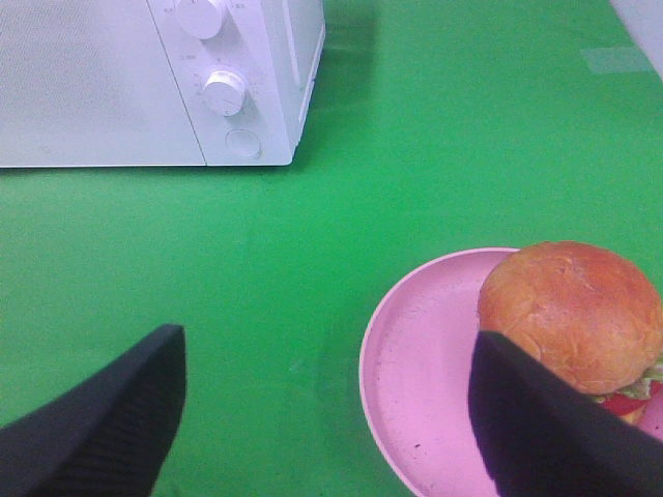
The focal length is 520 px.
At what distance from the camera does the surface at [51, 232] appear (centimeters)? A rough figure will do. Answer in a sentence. The z-distance from the camera to the surface at [51, 232] is 53 cm.
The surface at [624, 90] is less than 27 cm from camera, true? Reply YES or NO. NO.
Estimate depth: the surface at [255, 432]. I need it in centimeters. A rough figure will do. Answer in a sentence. From where the picture was taken, the surface at [255, 432] is about 36 cm away.
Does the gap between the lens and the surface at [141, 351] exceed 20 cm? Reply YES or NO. NO.
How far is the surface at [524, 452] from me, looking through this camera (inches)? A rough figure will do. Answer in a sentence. The surface at [524, 452] is at a depth of 4 in.
